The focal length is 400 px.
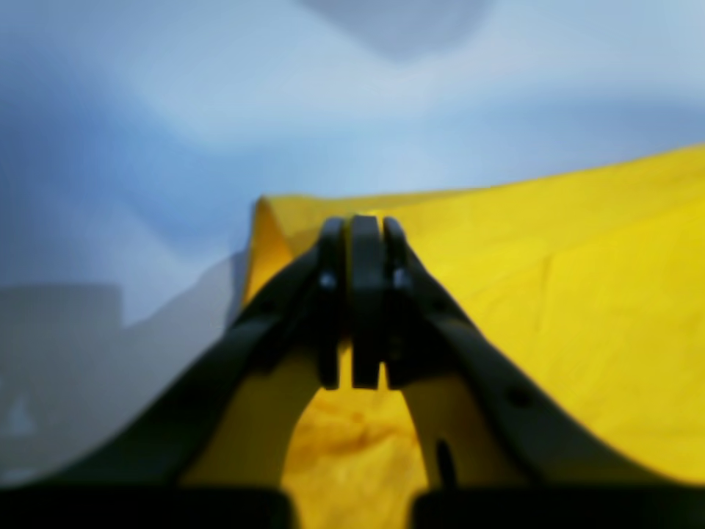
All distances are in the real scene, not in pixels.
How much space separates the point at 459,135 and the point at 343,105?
5.5cm

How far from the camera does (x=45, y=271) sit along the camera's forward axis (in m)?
0.159

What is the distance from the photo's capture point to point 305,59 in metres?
0.170

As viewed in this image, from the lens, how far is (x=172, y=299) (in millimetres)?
167

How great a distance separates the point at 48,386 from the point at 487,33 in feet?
0.790

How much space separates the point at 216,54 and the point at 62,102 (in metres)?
0.062

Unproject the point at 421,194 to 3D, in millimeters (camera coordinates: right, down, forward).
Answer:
(31, -31, 179)

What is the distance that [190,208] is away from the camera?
16.7 cm

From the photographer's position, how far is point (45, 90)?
0.155 m

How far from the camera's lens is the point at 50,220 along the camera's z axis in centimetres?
15.8

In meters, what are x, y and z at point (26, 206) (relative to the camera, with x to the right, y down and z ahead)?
(-0.127, -0.023, 0.156)

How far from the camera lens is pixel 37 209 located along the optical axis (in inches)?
6.18

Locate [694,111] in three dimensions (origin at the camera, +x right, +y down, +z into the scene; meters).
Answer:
(0.174, -0.078, 0.199)

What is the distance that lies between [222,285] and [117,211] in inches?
2.00

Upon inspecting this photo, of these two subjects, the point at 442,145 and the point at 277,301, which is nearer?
the point at 277,301

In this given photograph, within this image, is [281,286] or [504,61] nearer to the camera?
[281,286]

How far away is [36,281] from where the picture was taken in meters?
0.158

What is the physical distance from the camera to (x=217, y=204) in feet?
0.552

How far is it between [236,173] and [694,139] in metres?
0.226

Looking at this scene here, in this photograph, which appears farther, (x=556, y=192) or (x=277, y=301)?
(x=556, y=192)

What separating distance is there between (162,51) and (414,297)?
14.9 centimetres
